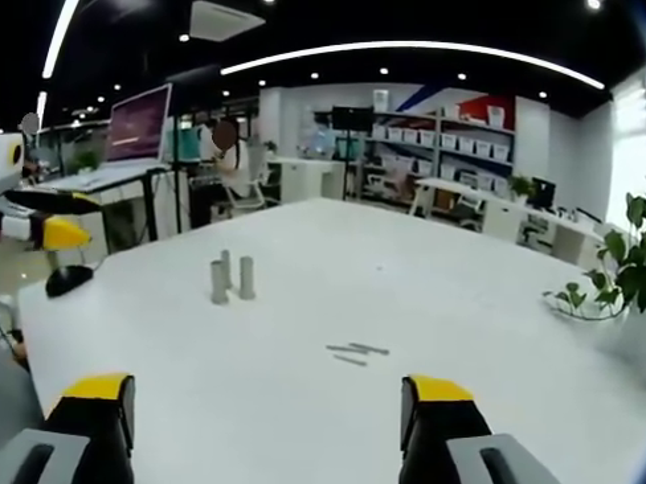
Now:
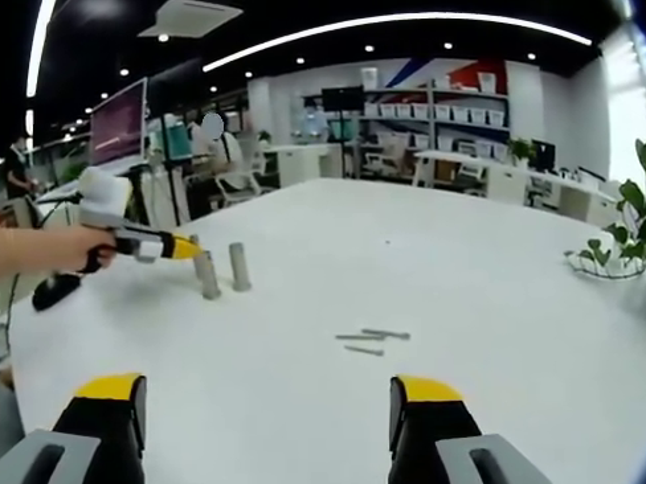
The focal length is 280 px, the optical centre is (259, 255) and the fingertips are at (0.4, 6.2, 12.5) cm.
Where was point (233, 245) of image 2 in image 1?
[244, 258]
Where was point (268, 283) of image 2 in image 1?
[271, 294]
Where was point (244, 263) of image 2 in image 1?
[251, 275]
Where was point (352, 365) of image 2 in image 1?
[340, 372]
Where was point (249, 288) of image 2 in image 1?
[253, 298]
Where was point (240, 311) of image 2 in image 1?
[243, 317]
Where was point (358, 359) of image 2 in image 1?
[345, 367]
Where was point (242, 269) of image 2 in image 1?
[249, 280]
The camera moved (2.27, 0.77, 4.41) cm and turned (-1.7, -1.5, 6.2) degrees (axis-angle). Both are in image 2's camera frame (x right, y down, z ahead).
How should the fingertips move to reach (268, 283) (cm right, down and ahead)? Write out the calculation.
In image 1: (271, 294)
Lens distortion: small
Without the rotation = (271, 294) rotated by (1.7, 1.5, -6.2) degrees = (282, 284)
Shift in x = 282 - 268 = 14 px
Pixels from centre = 282 - 259 = 23 px
Depth = (focal length * move right - pixels from centre * move ahead) / shift = (280 * 2.27 - 23 * 4.41) / 14 = (635.6 - 101.43) / 14 = 534.17 / 14 = 38.2 cm
Right of the camera = (x - centre x) * depth / focal length = (268 - 259) * 38.2 / 280 = 1.2 cm
Down from the camera = (y - centre y) * depth / focal length = (283 - 255) * 38.2 / 280 = 3.8 cm
Offset = (right, down, depth) - fingertips = (1.2, 3.8, 38.2) - (0.4, 6.2, 12.5) = (0.8, -2.4, 25.7) cm
Is that point where the fingertips would close? no
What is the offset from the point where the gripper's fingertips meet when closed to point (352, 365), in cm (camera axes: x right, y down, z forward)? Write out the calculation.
In image 1: (340, 372)
Lens distortion: too large to triangulate
Depth by eye ≈ 23.5 cm
Right of the camera ≈ 8.6 cm
Down from the camera ≈ 10.2 cm
Offset = (right, down, depth) - fingertips = (8.6, 10.2, 23.5) - (0.4, 6.2, 12.5) = (8.2, 4.0, 11.0) cm
Is that point where the fingertips would close? no
